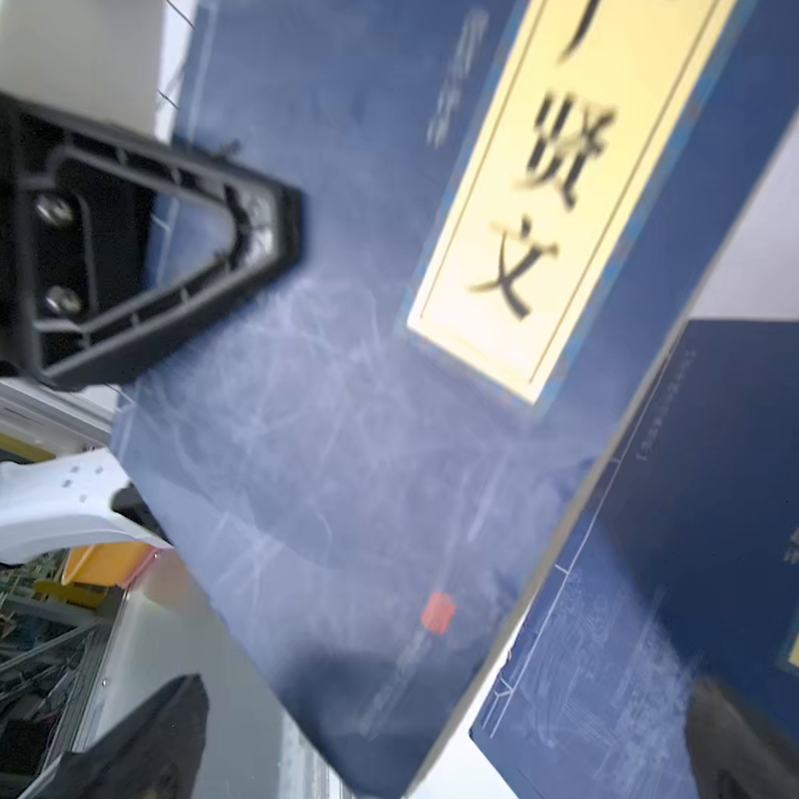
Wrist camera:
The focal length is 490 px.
Identify whether the yellow label at <612, 47> is left or right of the gripper in the image.

right

In gripper-forward terms, how far away is the yellow label at <612, 47> from the tips? (in m) Number only.

0.024

